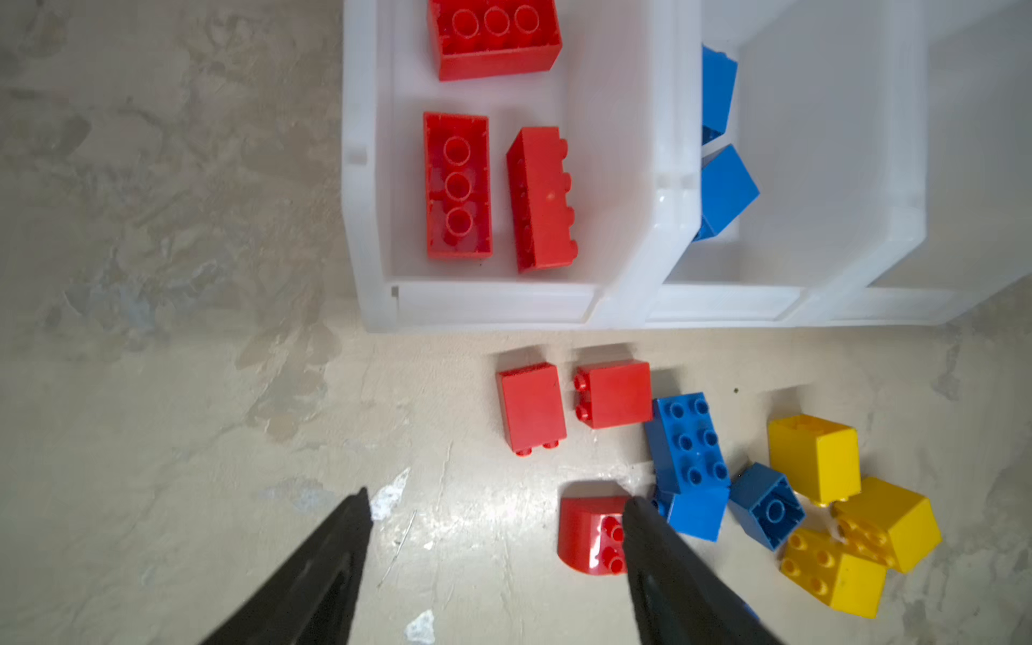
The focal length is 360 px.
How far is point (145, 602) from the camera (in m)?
0.170
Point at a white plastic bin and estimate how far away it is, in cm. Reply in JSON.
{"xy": [618, 92], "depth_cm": 16.0}
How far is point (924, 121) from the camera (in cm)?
16.7
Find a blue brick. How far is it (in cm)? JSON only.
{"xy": [768, 511], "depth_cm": 23.0}
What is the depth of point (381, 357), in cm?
19.3
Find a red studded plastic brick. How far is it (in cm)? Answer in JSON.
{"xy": [453, 133], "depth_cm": 17.9}
